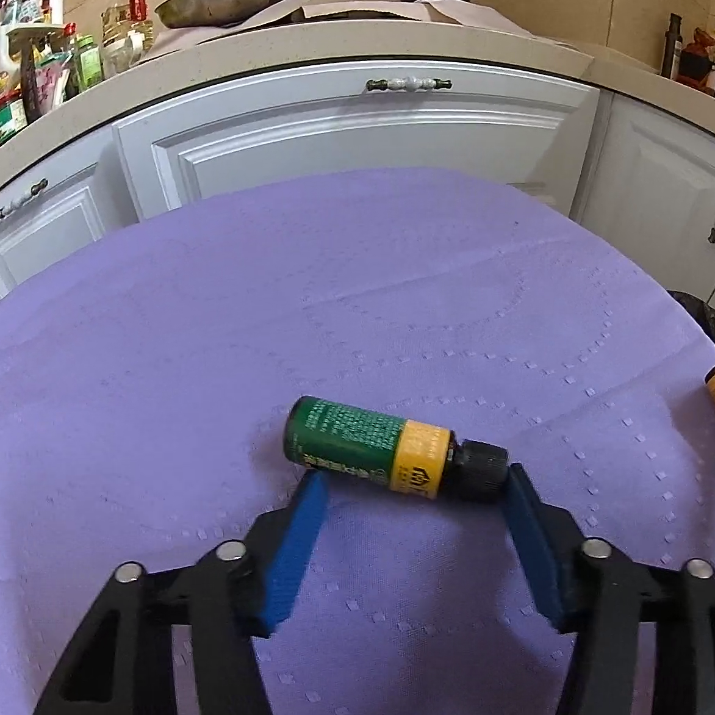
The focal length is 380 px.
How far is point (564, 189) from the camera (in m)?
0.627
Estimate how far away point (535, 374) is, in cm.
15.3
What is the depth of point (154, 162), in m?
0.322
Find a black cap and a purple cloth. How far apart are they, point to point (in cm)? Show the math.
Black cap: at (480, 468), depth ~ 10.7 cm
Purple cloth: at (104, 418), depth ~ 12.9 cm
Gap across the image ~ 16.2 cm
Depth gap = 12.9 - 10.7 = 2.2 cm
Total distance = sqrt(gap across the image**2 + depth gap**2) = sqrt(16.2**2 + 2.2**2) = 16.3 cm
